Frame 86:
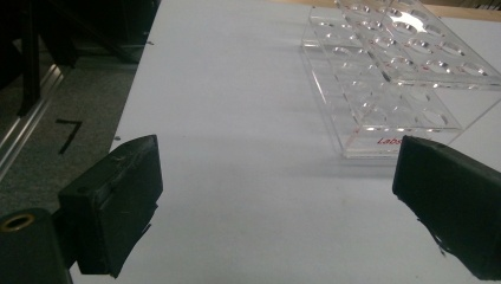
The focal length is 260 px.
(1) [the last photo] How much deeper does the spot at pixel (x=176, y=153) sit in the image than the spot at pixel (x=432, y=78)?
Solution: About 3.3 cm.
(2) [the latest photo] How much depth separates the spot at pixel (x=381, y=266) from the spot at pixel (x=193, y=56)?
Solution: About 10.7 cm.
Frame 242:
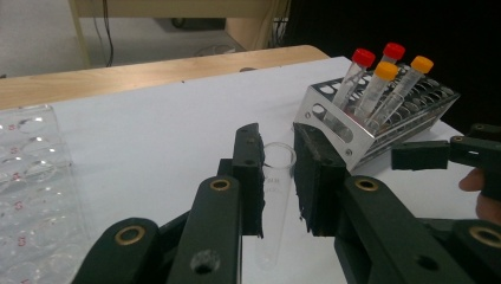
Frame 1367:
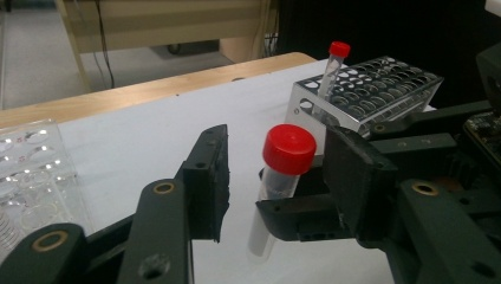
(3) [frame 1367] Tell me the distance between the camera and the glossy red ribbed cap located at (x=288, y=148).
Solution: About 9.9 cm.
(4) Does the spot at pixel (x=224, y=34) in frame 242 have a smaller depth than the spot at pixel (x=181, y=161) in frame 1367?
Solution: Nope.
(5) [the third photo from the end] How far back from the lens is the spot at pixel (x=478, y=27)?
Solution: About 37.7 cm.
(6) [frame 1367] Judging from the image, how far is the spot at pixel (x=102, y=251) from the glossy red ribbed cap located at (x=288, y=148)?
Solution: About 6.8 cm.
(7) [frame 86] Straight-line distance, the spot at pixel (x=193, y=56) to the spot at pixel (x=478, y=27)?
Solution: About 42.2 cm.
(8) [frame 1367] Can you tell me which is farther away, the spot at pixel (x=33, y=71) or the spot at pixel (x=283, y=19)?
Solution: The spot at pixel (x=33, y=71).
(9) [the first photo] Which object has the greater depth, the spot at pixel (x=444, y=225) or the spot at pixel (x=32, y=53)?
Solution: The spot at pixel (x=32, y=53).
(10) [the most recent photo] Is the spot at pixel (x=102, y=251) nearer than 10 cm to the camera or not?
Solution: Yep.
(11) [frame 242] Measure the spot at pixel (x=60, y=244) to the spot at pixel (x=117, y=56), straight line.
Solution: About 174.3 cm.
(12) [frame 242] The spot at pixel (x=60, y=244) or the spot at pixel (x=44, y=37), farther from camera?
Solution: The spot at pixel (x=44, y=37).
